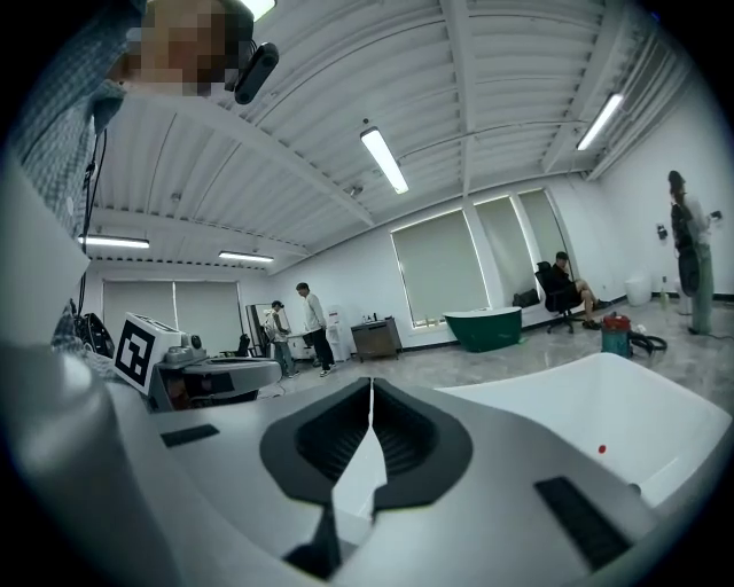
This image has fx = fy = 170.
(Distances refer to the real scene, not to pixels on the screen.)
> Report the point-to-point distance between the point at (315, 263) and the point at (466, 185).
3.60 m.
> Any idea how far the point at (369, 259) is from the point at (272, 231)?
2.02 m.
> What's the 3D distance the point at (343, 192) to the green tub at (487, 325)?
2.91 m.
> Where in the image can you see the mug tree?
Not found.
